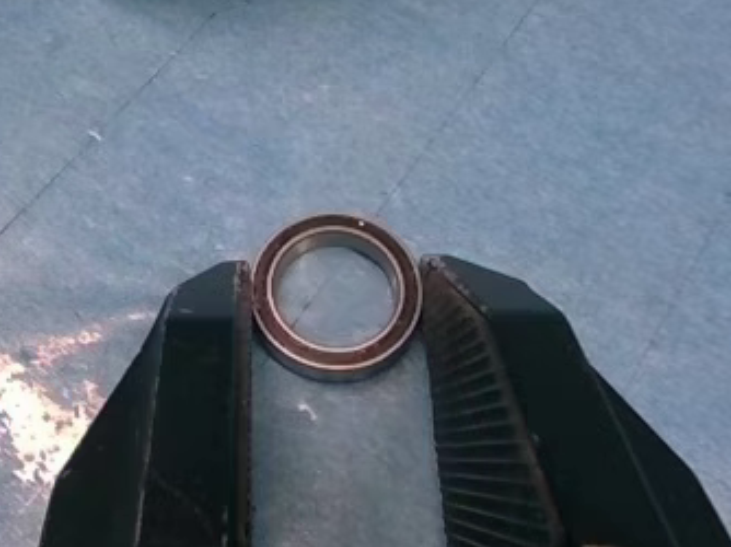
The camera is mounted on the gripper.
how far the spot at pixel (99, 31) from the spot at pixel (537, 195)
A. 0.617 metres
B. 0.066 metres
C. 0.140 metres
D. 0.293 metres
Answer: B
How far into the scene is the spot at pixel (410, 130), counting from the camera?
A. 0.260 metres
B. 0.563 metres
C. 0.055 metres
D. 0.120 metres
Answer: D
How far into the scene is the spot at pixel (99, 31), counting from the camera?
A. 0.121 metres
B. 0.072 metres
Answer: A
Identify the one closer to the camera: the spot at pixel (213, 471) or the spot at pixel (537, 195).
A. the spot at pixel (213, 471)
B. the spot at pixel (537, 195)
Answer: A
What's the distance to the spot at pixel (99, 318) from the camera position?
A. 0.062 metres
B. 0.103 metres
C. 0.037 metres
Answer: B
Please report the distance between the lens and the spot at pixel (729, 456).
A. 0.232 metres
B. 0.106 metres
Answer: B
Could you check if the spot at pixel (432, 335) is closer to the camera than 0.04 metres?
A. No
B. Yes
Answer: A
